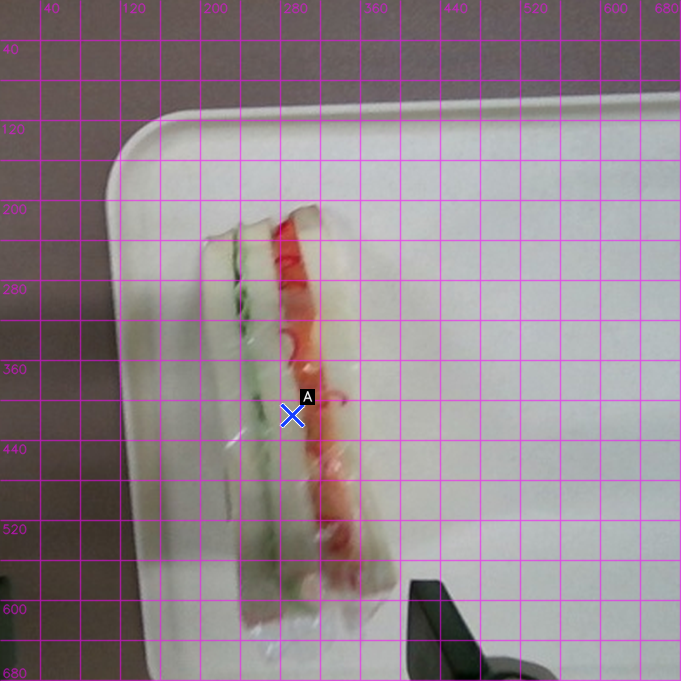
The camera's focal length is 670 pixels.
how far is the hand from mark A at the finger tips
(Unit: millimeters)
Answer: 69
